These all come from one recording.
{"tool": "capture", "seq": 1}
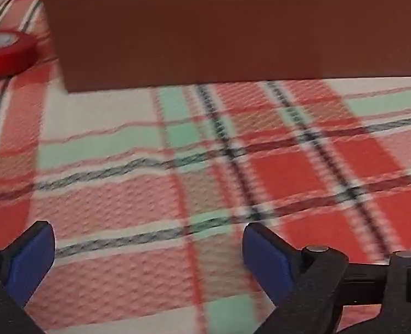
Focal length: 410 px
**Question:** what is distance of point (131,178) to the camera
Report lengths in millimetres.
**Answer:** 214 mm

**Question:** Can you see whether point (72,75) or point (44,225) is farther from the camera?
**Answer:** point (72,75)

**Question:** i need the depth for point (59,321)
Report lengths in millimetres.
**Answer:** 149 mm

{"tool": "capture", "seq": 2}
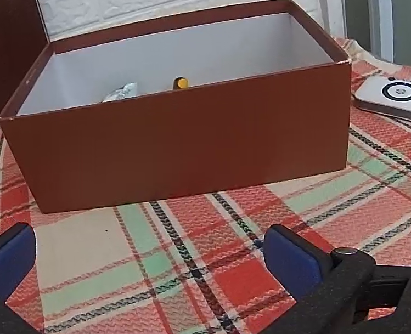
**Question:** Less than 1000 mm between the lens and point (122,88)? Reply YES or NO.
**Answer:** YES

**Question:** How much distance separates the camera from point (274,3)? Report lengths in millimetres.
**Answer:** 428 mm

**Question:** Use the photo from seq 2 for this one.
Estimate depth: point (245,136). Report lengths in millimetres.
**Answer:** 316 mm

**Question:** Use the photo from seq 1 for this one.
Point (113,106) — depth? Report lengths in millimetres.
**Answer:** 267 mm

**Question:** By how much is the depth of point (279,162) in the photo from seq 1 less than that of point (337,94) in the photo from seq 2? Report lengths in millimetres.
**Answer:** 83 mm

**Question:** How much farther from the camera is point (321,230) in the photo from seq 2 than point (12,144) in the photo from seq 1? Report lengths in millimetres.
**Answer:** 43 mm

